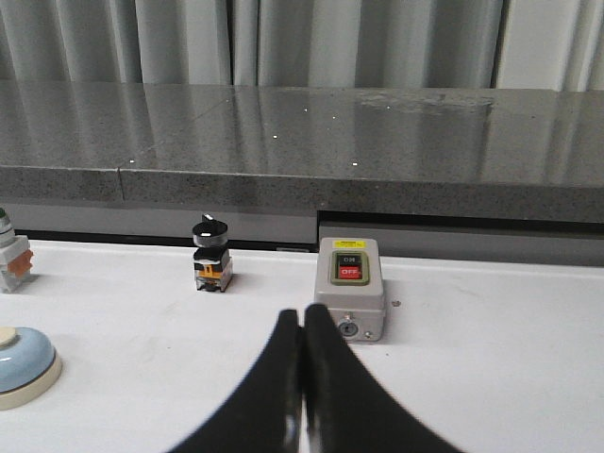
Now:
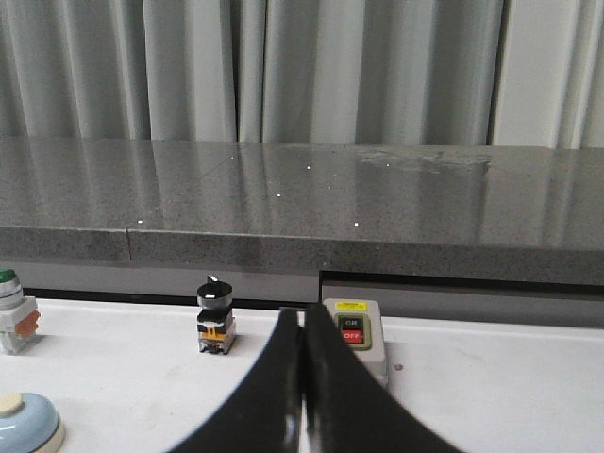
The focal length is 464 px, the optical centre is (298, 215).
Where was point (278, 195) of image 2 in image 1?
[275, 137]
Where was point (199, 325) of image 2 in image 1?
[195, 263]
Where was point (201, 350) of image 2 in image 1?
[198, 288]
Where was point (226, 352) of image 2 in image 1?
[223, 290]
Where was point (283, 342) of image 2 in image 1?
on the gripper
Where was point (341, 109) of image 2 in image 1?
[340, 50]
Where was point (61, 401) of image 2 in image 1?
[57, 335]
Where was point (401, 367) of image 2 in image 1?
[399, 303]
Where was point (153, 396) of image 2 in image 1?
[150, 331]
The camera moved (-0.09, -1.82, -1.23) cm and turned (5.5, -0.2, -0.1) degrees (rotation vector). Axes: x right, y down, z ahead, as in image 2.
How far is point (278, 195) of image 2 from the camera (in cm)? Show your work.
Match in image 1: (275, 137)
Lens distortion: small
With the camera's turn undone = (275, 137) rotated by (-5.5, 0.2, 0.1) degrees = (277, 182)
Parallax in y = 182 − 195 = -13 px
Pixels from centre = 182 − 215 = -33 px
Depth = (focal length × move down − pixels from centre × move ahead) ÷ parallax = (464 × (-1.82) − (-33) × (-1.23)) ÷ (-13) = (-844.48 − 40.59) ÷ (-13) = -885.07 ÷ (-13) = 68.1 cm
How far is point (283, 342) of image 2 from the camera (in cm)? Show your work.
Match in image 1: it moves with the camera, so can't triangulate
Depth by eye ≈ 9.3 cm
